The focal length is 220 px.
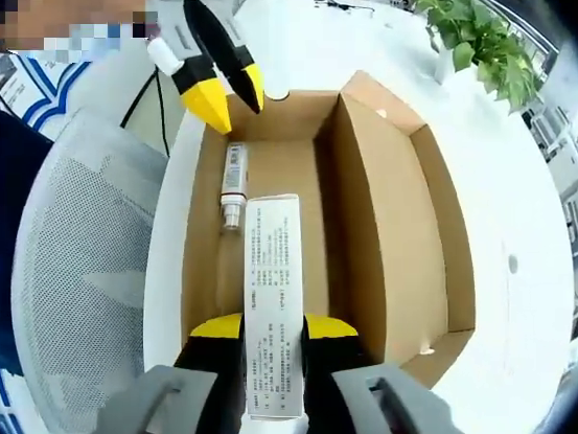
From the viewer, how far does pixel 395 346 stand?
13.7 centimetres

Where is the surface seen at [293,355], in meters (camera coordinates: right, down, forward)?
(0.003, 0.062, 0.085)

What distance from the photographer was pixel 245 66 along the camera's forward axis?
161 millimetres

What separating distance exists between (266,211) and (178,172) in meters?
0.247

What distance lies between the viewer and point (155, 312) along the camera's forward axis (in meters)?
0.217

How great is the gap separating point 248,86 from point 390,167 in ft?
0.546

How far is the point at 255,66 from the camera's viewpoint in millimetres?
170

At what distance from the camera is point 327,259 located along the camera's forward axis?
9.58 inches

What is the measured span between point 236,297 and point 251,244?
0.148 metres

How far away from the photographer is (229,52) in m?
0.151

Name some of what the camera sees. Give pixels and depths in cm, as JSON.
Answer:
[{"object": "open box", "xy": [398, 212], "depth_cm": 19.5}, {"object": "white packet", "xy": [273, 296], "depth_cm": 9.6}]

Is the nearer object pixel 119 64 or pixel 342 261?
pixel 342 261

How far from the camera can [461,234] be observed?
0.703 feet

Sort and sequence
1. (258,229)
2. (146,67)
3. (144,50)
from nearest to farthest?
1. (258,229)
2. (144,50)
3. (146,67)

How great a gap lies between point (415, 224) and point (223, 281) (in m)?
0.220

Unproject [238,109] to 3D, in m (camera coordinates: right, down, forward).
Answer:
(-0.060, -0.132, 0.242)

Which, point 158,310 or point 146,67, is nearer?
point 158,310

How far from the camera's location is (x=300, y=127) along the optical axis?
28.0cm
